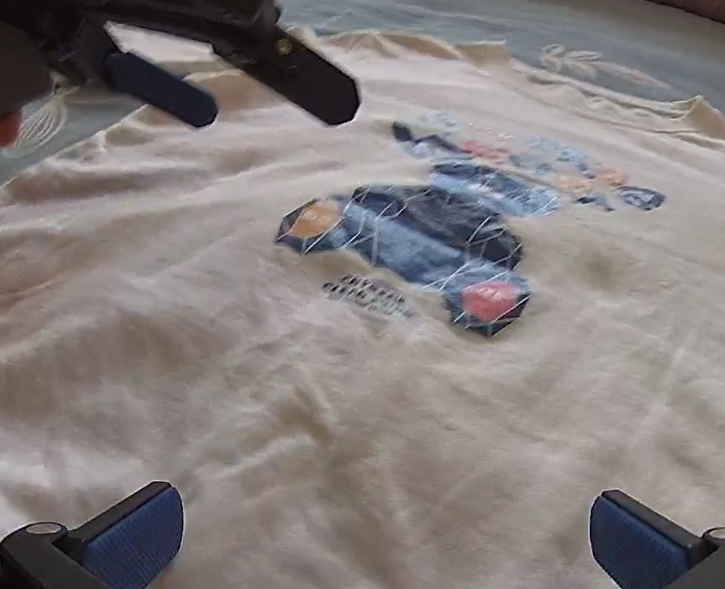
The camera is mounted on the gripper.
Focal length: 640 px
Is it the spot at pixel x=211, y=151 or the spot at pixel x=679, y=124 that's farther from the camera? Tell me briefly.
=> Probably the spot at pixel x=679, y=124.
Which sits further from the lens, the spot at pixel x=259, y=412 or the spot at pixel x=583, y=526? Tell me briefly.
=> Looks like the spot at pixel x=259, y=412.
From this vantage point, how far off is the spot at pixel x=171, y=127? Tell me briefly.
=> Looks like 34.3cm.
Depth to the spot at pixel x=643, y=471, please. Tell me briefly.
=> About 17.2cm from the camera.
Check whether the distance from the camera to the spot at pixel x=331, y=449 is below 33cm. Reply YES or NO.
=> YES.
